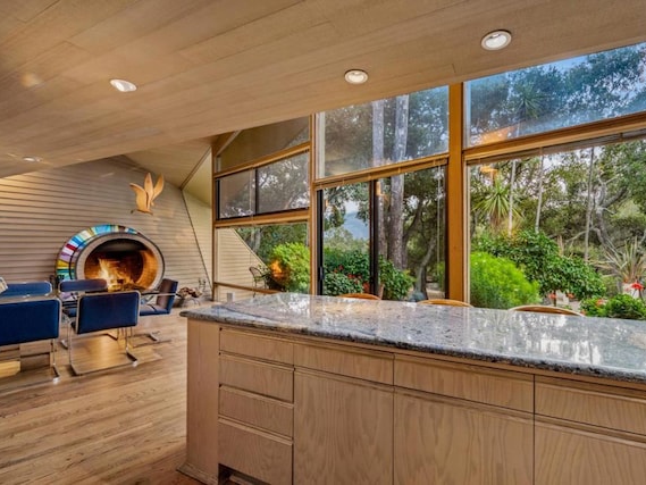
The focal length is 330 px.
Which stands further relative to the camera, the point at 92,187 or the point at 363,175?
the point at 92,187

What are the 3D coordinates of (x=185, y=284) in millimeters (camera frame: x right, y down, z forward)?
(-3310, 1013, 8039)

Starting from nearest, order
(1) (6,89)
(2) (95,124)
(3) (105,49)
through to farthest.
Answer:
(3) (105,49) < (1) (6,89) < (2) (95,124)

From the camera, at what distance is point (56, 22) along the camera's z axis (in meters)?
1.50

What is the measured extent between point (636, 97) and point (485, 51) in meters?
2.01

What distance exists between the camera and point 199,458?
1974 mm

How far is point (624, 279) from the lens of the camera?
2.80 metres

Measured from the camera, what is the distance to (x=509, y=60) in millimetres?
1766

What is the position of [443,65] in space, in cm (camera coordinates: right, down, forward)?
(66, -97, 182)

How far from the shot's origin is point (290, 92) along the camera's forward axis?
7.20 feet

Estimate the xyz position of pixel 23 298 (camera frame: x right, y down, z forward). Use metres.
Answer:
(-3.37, 0.63, 3.77)

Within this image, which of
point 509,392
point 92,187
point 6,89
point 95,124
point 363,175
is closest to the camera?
point 509,392

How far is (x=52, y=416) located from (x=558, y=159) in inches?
190

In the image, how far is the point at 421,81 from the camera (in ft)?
6.58

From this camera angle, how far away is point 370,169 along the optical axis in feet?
14.2

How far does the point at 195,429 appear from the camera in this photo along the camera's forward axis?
199 cm

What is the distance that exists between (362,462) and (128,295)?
11.0 feet

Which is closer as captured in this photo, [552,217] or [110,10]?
[110,10]

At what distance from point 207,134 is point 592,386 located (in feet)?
10.5

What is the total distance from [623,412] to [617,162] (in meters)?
2.63

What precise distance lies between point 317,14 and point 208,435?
2251mm

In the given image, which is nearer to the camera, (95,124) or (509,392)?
(509,392)

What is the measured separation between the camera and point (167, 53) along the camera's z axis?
5.73 feet
